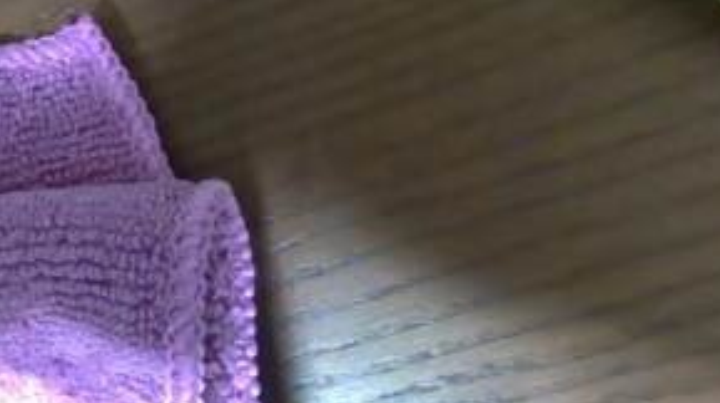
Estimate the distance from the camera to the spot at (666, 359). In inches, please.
That's 4.9 in.
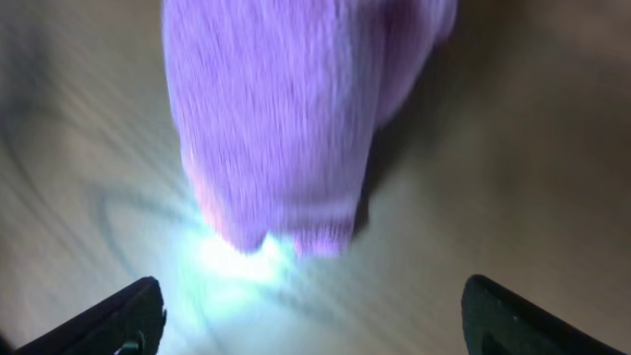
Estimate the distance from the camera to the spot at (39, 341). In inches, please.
That's 2.4 in.
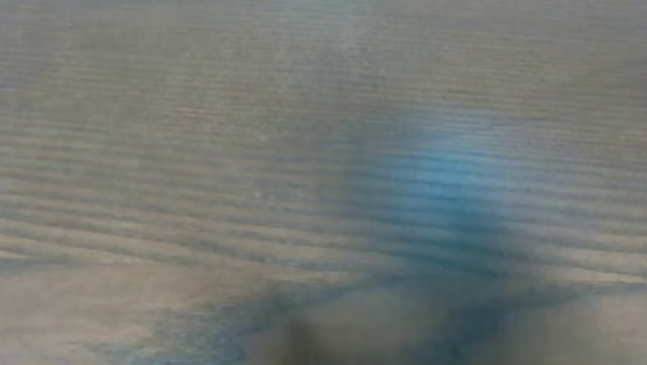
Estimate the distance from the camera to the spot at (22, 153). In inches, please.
That's 9.6 in.
